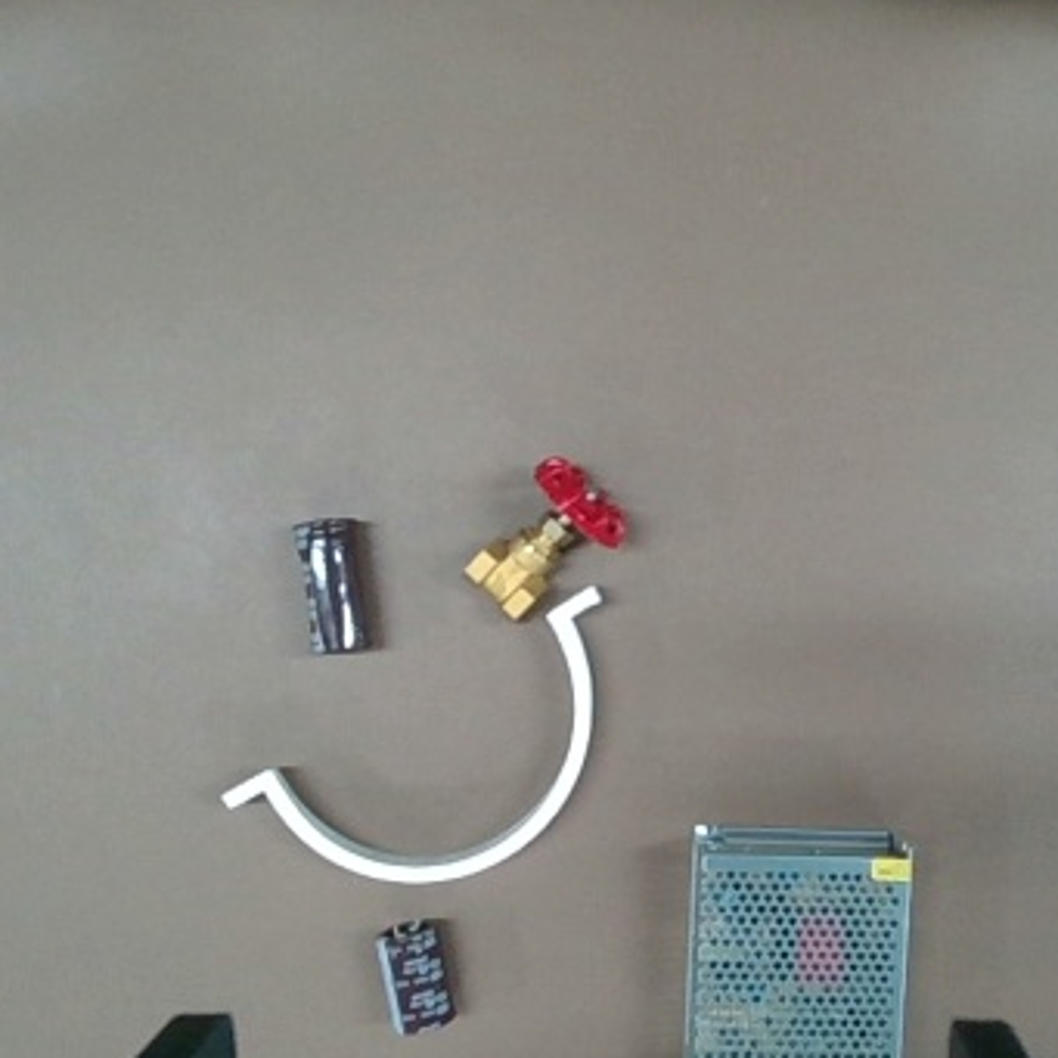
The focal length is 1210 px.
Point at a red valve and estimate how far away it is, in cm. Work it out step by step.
Pixel: (578, 501)
Edge pixels: (542, 463), (621, 542)
Apparent size = sqrt((621 - 542)^2 + (542 - 463)^2) = 112 px
Actual size: about 5.1 cm
Depth = focal length * actual size / apparent size = 1210 * 5.1 / 112 = 55.1 cm
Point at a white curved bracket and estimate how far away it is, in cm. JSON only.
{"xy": [370, 864], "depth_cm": 56.1}
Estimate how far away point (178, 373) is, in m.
0.568
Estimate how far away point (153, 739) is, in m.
0.573
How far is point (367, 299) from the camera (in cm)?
57.3
